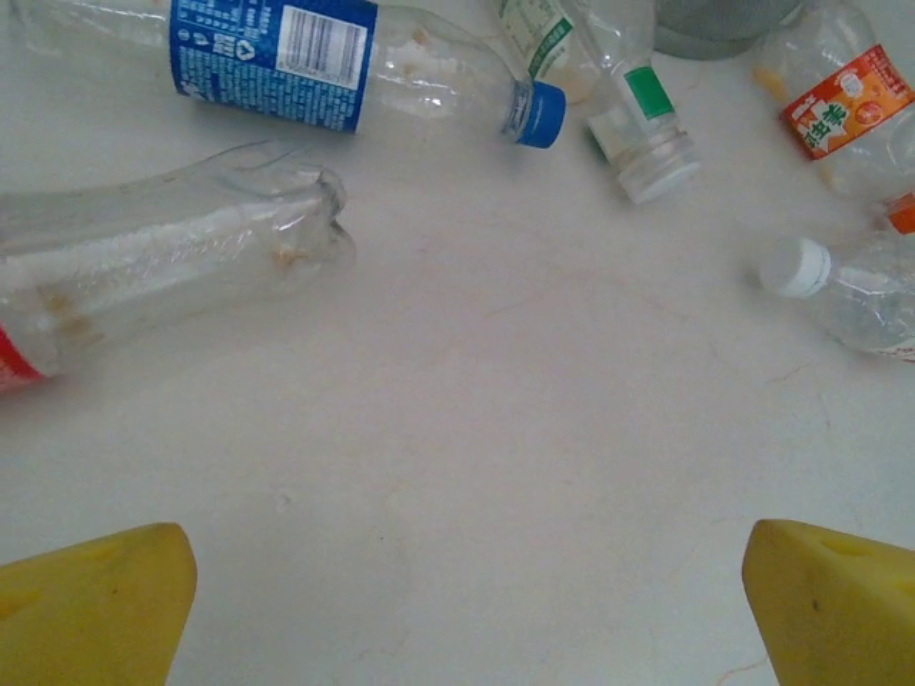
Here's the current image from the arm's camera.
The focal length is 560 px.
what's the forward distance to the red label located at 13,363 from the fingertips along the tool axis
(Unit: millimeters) 76 mm
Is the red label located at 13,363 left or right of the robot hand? Left
